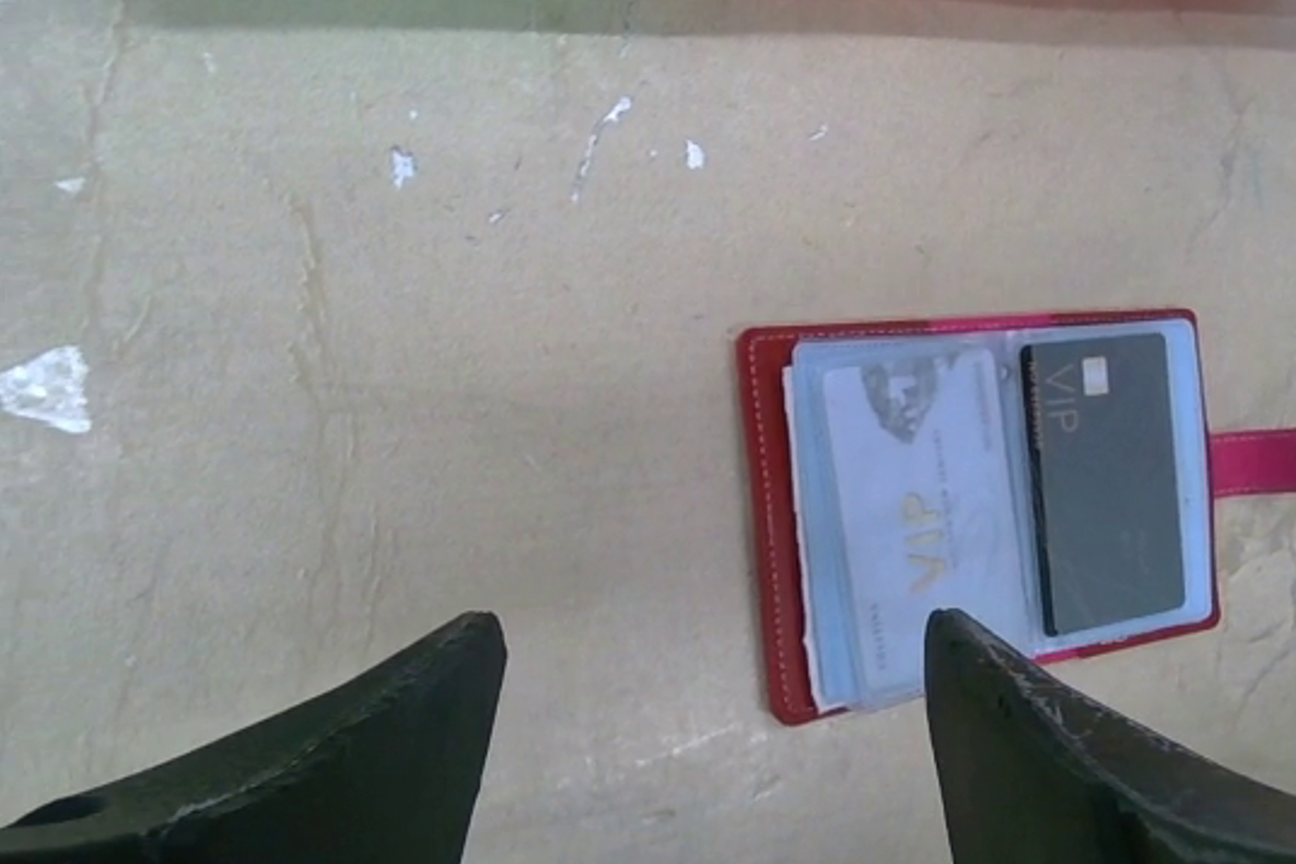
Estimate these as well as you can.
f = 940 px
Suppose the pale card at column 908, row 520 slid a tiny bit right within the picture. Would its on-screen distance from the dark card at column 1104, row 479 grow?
No.

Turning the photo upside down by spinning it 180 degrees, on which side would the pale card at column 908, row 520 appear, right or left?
Left.

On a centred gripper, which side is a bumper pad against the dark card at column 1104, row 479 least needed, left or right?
Left.

